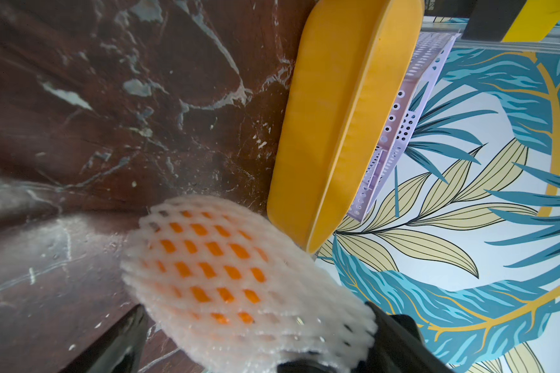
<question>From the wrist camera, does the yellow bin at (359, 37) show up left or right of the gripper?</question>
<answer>right</answer>
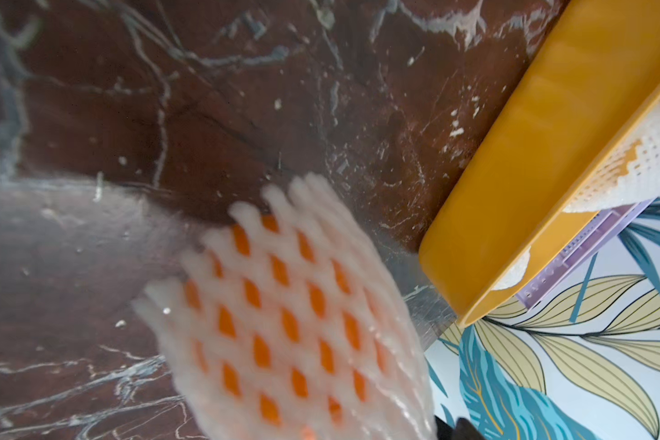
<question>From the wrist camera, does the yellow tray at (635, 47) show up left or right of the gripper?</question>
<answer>right</answer>
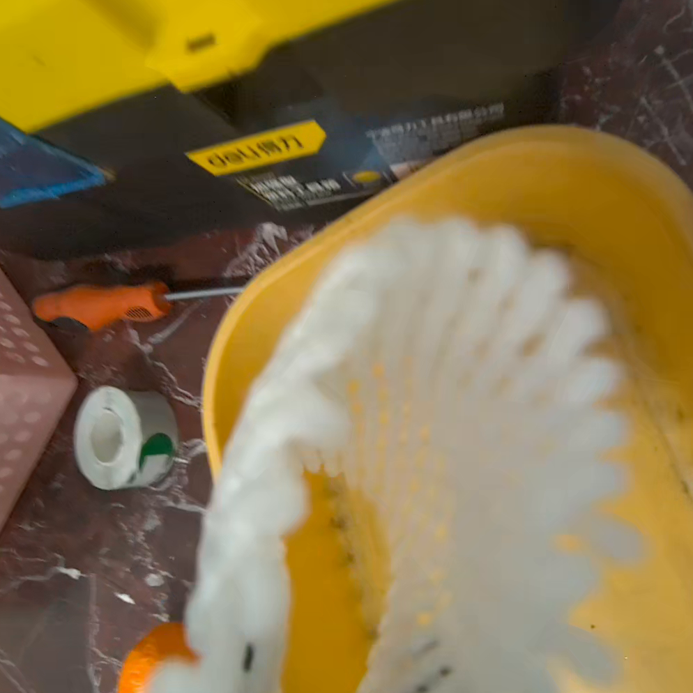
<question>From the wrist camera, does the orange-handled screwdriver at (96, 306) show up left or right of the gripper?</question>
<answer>left</answer>
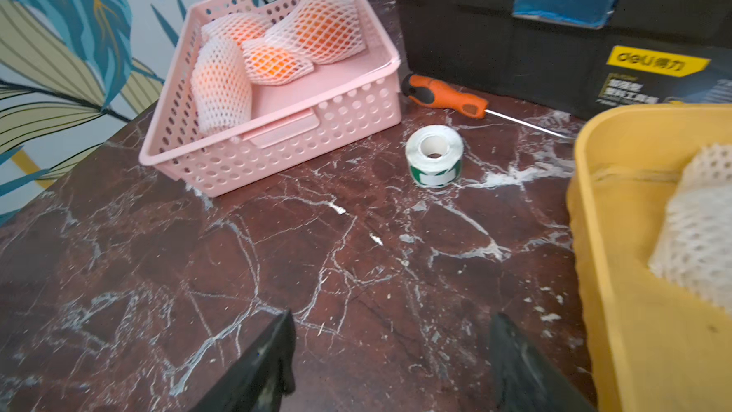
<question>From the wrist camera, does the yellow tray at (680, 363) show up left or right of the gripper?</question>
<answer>right</answer>
